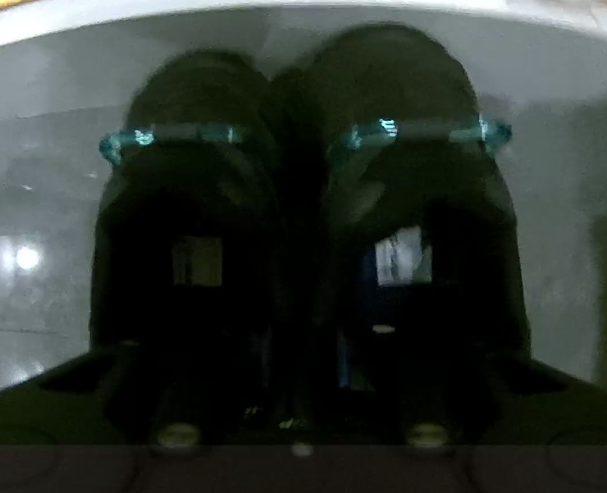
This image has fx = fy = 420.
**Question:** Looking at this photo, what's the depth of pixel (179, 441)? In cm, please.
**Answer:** About 5.7 cm.

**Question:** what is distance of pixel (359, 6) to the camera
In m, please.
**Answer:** About 0.196 m.

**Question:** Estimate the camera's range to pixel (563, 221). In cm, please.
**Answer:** About 30.4 cm.

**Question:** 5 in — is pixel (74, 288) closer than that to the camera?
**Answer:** No.

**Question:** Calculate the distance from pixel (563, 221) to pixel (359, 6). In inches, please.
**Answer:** About 9.5 in.

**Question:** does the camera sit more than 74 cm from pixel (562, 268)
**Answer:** No.

